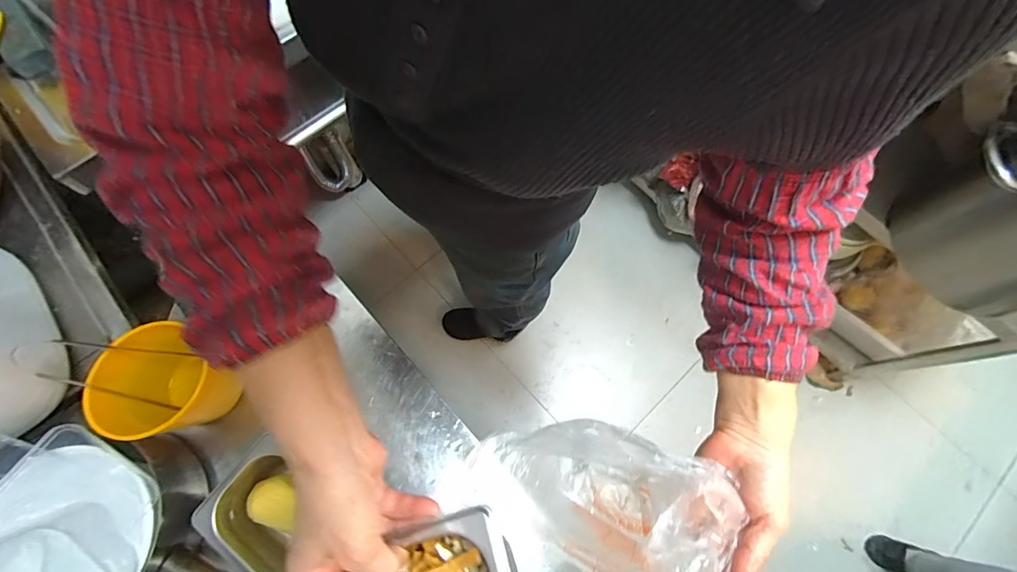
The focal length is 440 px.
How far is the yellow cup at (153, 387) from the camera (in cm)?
48.0
